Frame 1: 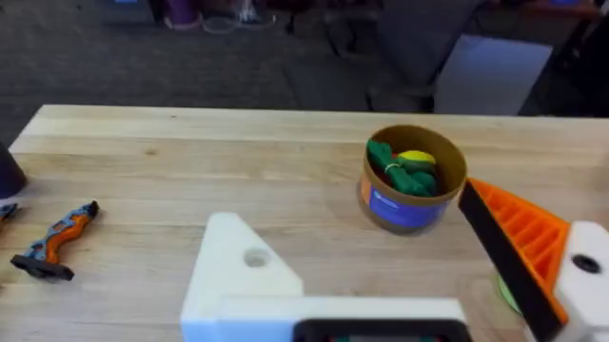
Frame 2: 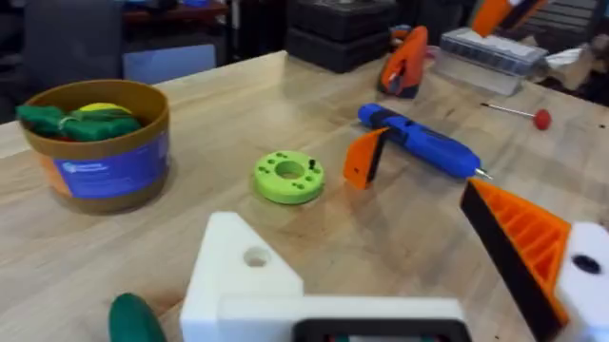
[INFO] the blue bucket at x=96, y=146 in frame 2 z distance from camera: 0.31 m
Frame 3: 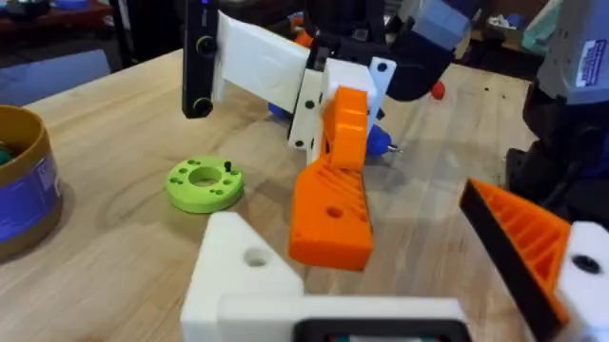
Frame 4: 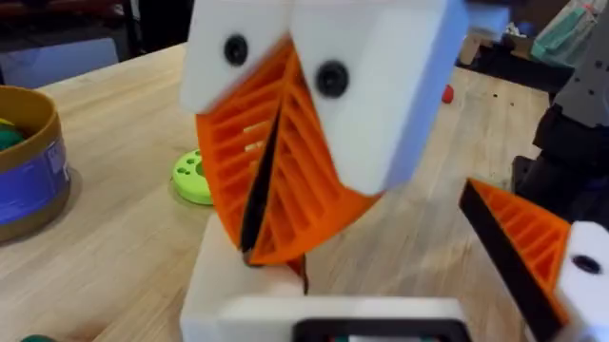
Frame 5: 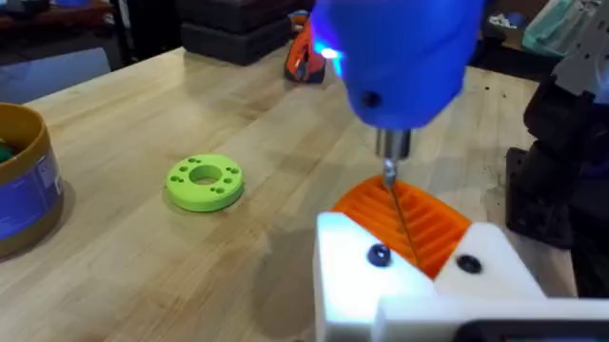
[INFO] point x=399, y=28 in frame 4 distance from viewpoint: 0.10 m
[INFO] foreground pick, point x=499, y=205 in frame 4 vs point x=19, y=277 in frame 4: point x=499, y=205 in frame 4
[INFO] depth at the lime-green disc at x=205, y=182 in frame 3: 0.43 m
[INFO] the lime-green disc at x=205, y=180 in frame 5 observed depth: 0.43 m
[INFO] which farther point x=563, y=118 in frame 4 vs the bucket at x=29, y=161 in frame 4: point x=563, y=118 in frame 4
